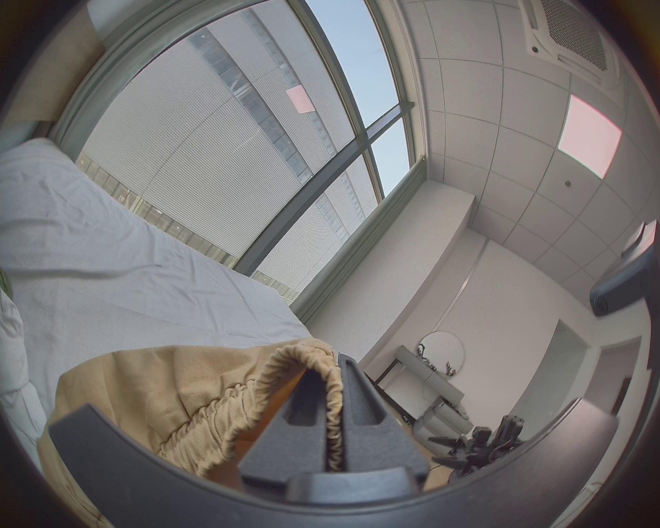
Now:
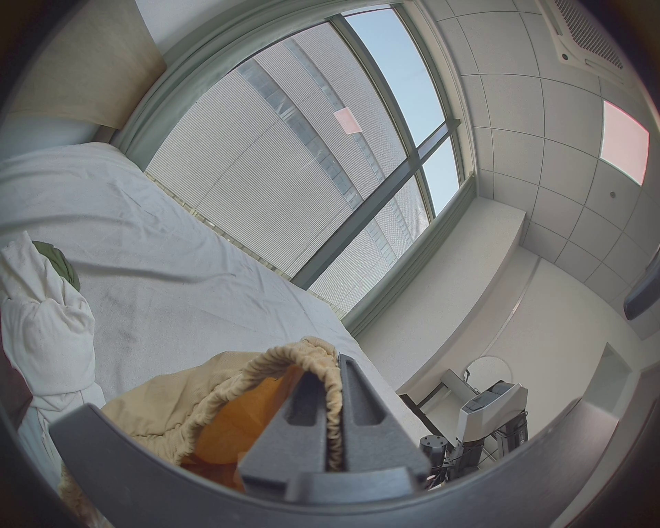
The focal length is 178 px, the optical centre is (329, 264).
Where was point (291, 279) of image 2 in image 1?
[236, 262]
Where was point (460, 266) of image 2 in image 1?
[408, 246]
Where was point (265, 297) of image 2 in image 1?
[195, 287]
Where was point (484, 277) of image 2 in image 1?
[432, 257]
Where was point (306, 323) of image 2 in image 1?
[244, 311]
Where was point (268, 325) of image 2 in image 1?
[196, 316]
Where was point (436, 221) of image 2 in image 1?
[385, 201]
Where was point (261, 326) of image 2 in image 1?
[186, 318]
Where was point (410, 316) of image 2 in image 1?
[361, 296]
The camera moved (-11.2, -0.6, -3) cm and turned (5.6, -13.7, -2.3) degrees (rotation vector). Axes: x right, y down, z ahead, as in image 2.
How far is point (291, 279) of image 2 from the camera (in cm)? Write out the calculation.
Match in image 1: (236, 262)
Lens distortion: too large to triangulate
Depth ≈ 153.7 cm
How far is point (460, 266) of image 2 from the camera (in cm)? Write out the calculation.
Match in image 1: (408, 246)
Lens distortion: too large to triangulate
Depth ≈ 182.5 cm
